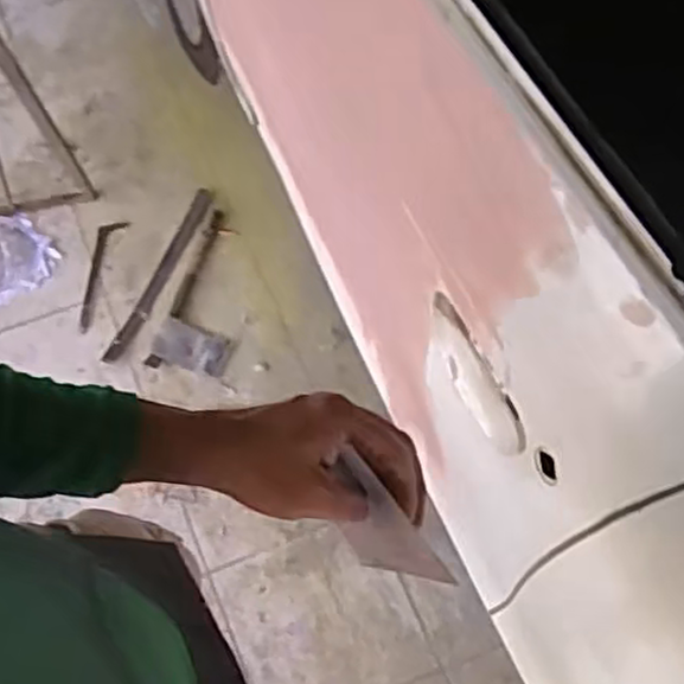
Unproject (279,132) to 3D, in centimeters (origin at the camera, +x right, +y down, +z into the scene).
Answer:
(-10.4, -34.1, 148.7)

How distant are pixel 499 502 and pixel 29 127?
1.641 metres

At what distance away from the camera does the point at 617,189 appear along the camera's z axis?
605 millimetres

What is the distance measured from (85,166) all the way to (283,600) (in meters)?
1.094

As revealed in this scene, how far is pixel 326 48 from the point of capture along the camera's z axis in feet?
4.163

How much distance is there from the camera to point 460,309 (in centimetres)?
80.3

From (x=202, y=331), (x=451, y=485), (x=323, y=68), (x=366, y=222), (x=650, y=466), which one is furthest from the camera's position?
(x=202, y=331)

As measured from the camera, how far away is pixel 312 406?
1.657 feet

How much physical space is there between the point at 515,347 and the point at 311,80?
757 mm

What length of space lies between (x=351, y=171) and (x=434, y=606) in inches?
29.14

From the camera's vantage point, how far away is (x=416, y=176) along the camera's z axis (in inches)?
51.84

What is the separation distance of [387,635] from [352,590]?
0.099 m

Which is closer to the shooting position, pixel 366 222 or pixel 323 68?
pixel 323 68

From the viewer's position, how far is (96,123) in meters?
2.176

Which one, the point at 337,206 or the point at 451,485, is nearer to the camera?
the point at 451,485

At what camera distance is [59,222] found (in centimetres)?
195.4

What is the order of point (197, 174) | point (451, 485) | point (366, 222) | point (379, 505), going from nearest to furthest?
point (379, 505), point (451, 485), point (366, 222), point (197, 174)

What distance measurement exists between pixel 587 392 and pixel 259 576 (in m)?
0.975

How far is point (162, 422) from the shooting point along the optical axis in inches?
19.75

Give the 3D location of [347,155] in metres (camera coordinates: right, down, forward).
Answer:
(0.008, -0.284, 1.396)

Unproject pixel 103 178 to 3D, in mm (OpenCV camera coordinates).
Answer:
(-535, -363, 2007)

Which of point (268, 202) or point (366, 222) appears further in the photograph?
point (268, 202)

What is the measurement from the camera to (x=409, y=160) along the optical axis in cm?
130.5
